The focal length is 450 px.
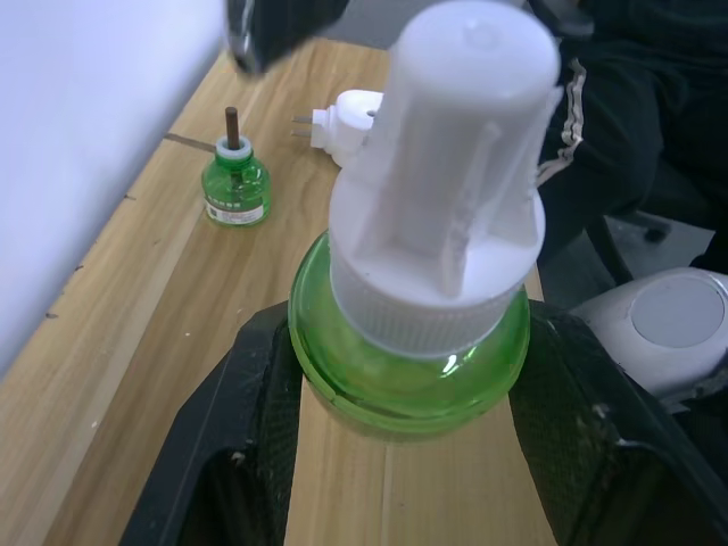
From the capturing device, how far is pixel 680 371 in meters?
0.30

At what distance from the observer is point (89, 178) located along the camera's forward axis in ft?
0.87

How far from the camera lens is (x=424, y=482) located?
216 millimetres

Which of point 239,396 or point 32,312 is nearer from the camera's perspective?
point 239,396

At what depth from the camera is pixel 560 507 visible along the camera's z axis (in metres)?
0.07

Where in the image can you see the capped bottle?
(438, 228)

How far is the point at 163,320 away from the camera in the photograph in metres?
0.25

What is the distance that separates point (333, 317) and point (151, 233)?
256 mm

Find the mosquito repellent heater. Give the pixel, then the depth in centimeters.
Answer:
[347, 114], 32.8 centimeters

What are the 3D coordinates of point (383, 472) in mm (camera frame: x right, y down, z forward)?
(10, 97, 216)

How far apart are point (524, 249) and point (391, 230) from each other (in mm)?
19

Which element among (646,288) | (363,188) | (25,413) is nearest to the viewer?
(363,188)

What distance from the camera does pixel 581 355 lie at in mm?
68

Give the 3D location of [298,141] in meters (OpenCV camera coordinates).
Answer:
(-0.053, -0.106, 0.366)

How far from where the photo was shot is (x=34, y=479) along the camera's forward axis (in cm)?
19.3

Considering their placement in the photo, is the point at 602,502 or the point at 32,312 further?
the point at 32,312

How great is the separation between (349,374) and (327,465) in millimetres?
165

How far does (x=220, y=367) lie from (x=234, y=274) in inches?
8.45

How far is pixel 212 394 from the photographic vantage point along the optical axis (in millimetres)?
64
